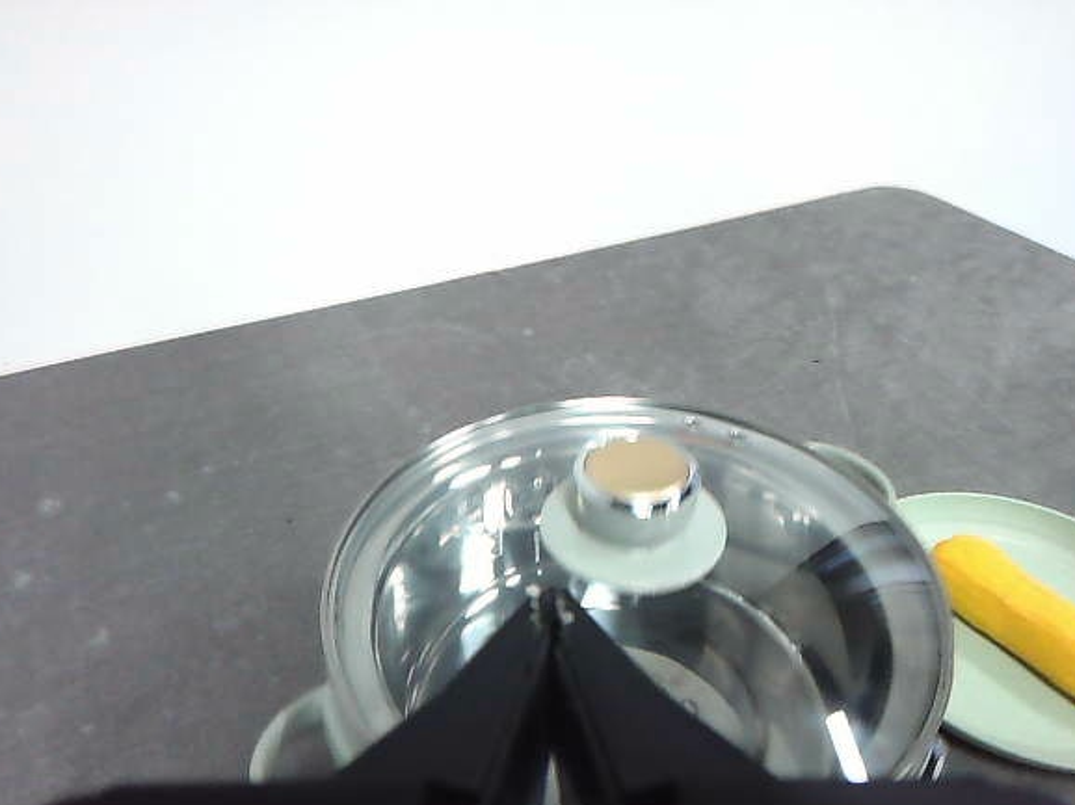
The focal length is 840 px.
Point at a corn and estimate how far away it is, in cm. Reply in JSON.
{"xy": [995, 595], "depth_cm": 47.6}
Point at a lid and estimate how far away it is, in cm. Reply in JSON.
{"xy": [491, 521], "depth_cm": 40.9}
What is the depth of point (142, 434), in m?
0.637
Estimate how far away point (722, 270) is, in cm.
84.0
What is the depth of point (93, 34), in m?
0.600
